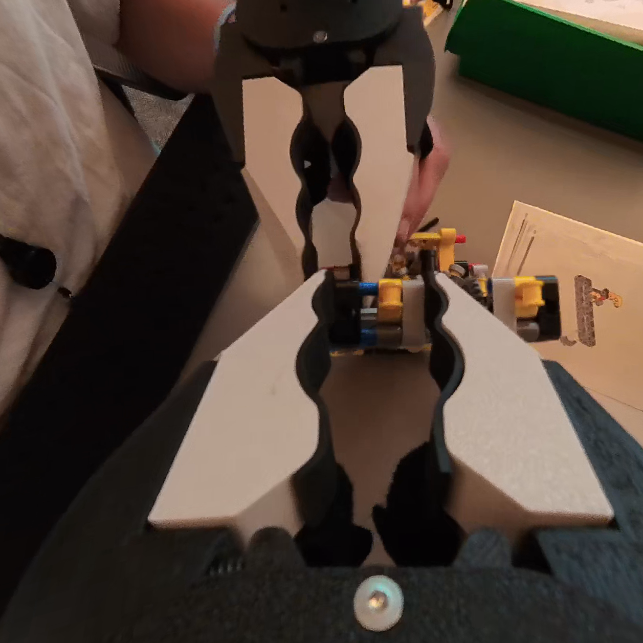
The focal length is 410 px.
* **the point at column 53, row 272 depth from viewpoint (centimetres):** 35.7
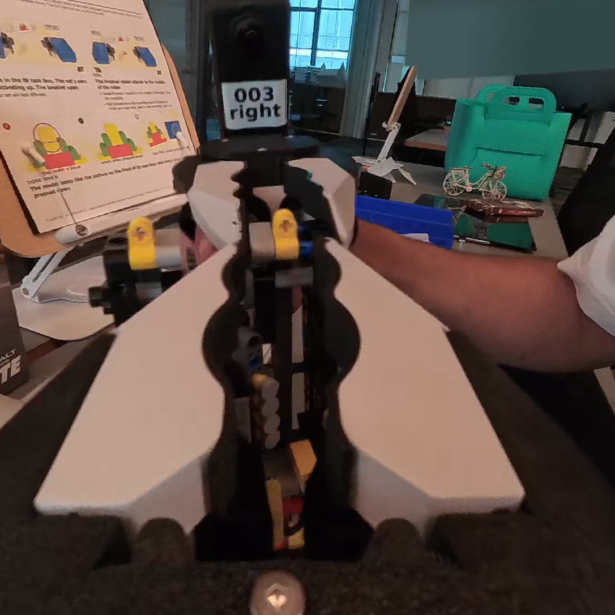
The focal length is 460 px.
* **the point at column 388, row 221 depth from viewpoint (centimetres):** 84.3
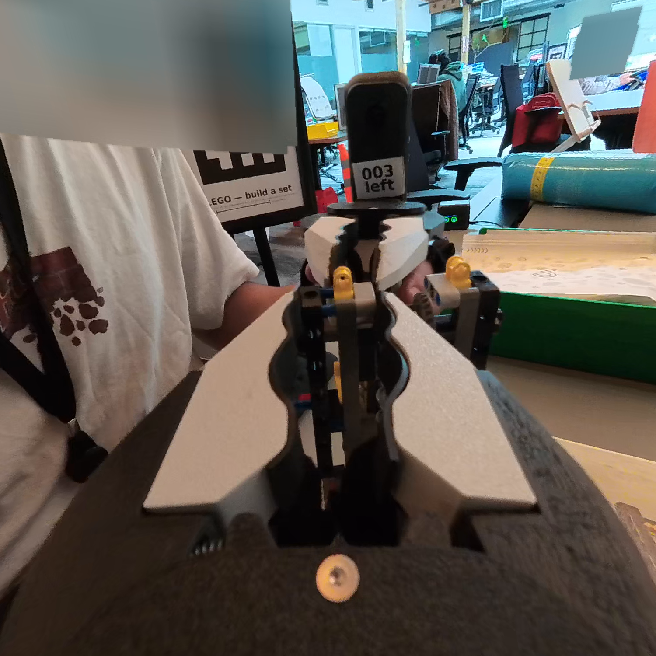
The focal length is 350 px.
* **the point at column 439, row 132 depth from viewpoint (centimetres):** 298.0
